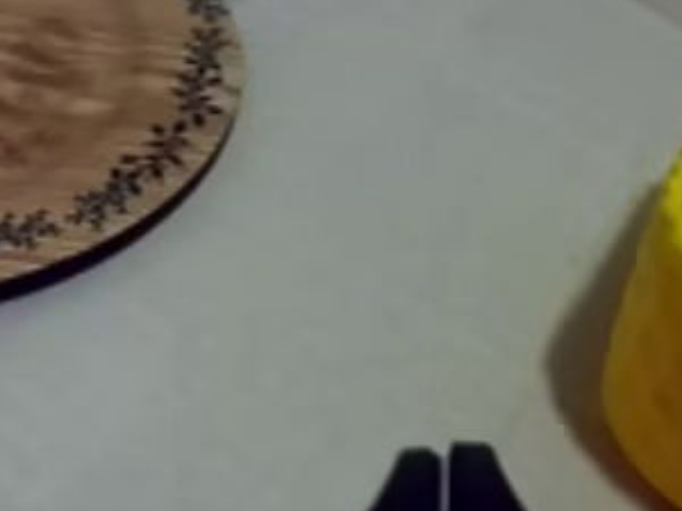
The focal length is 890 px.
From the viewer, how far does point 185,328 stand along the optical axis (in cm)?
31.8

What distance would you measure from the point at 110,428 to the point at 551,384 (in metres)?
0.170

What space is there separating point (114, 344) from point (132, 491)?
58mm

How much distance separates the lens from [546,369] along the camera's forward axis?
345mm

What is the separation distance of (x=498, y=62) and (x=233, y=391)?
0.898ft

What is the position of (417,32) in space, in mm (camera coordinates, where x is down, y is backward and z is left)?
(-126, -488, -41)

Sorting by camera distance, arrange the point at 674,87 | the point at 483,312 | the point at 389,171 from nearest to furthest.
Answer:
the point at 483,312 < the point at 389,171 < the point at 674,87

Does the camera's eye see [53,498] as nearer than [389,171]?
Yes

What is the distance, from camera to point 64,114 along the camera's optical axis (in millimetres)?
376

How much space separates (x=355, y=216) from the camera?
0.378m

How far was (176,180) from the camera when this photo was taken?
1.158ft

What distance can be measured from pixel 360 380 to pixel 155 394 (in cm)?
7.5

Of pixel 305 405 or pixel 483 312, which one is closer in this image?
pixel 305 405

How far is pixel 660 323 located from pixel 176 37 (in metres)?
0.268

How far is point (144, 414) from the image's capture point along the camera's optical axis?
11.42 inches

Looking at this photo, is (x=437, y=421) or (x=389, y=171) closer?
(x=437, y=421)

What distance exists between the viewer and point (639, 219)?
16.79 inches

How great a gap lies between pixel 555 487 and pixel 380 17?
0.951 ft

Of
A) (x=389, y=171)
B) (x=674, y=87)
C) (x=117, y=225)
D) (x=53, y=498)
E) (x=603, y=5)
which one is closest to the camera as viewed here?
(x=53, y=498)

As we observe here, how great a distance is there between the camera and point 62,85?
1.273ft

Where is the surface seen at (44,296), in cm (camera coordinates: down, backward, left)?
(1.4, -31.1, 10.9)

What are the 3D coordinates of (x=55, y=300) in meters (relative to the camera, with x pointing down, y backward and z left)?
(0.016, -0.311, 0.105)

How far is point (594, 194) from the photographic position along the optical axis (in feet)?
1.411
